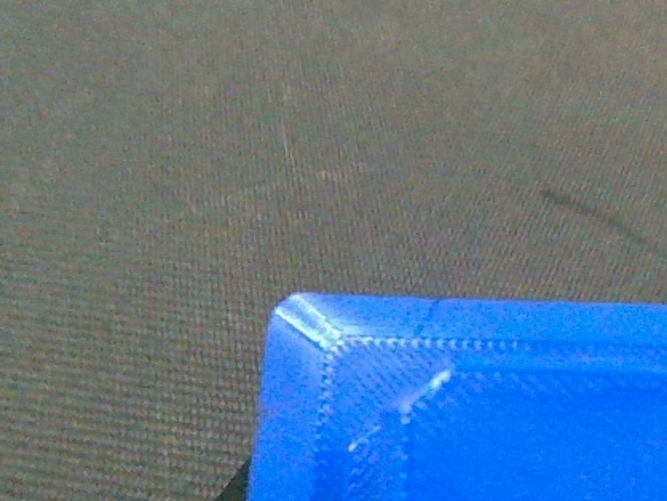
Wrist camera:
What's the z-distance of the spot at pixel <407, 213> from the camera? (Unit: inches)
It's roughly 6.9 inches from the lens.
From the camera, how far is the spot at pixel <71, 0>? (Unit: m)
I'd estimate 0.231 metres.
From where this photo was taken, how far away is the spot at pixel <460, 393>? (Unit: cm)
Around 6.0 centimetres.
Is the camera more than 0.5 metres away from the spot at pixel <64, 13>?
No
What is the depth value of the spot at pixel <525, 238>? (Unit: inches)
It's 6.6 inches away.
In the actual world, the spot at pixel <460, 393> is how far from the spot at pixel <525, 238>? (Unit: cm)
Roughly 11.7 centimetres.
